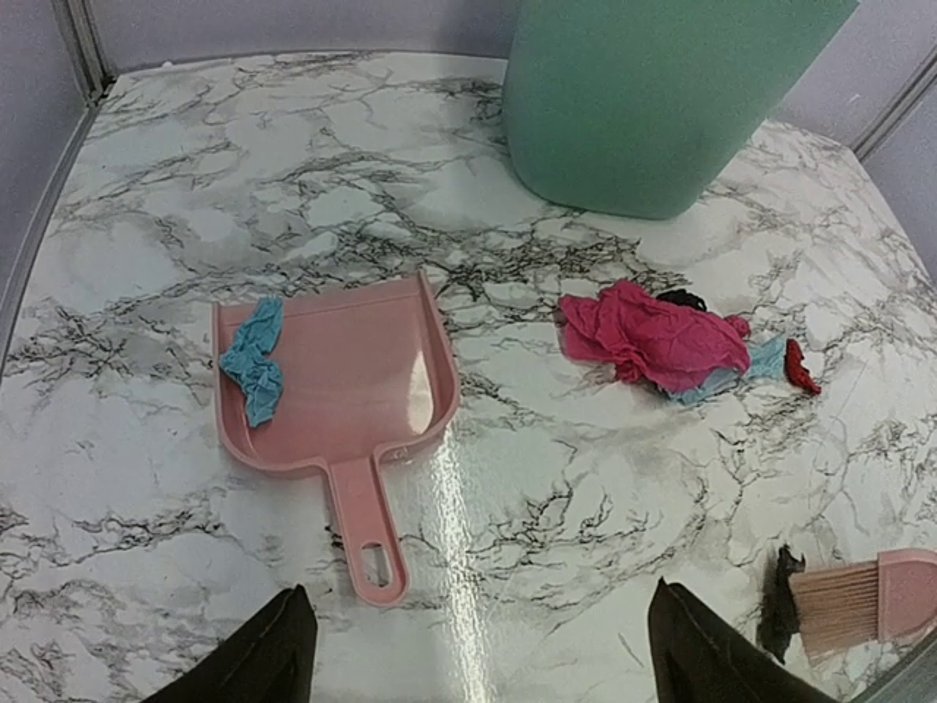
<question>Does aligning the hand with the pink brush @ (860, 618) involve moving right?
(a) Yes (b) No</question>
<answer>(a)</answer>
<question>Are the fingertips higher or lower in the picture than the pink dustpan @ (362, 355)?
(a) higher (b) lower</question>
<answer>(b)</answer>
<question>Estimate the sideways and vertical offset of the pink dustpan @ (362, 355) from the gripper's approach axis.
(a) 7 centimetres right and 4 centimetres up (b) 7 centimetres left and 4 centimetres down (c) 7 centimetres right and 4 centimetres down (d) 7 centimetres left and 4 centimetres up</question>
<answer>(b)</answer>
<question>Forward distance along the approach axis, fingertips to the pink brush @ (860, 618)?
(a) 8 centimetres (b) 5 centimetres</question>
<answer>(a)</answer>
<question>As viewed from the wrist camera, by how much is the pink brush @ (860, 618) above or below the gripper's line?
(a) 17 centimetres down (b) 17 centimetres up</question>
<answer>(a)</answer>
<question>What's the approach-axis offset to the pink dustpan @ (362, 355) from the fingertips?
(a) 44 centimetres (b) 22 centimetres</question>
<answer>(b)</answer>
